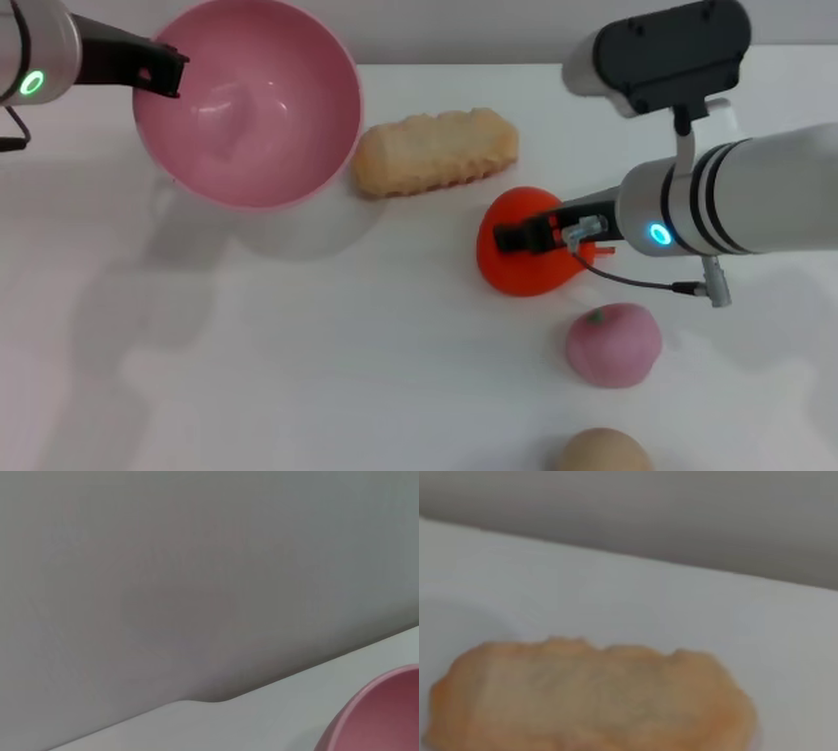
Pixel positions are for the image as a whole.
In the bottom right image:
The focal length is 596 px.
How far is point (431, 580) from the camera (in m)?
0.376
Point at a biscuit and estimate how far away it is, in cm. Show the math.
Pixel: (587, 713)
Edges: (430, 701), (755, 723)
Span in pixels = sqrt((755 - 430)^2 + (723 - 701)^2) = 326 px
True span ≈ 14.8 cm
Distance from the camera = focal length * true span / span in pixels = 596 * 14.8 / 326 = 27.1 cm
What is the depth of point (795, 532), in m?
0.353
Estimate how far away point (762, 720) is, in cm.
29.6
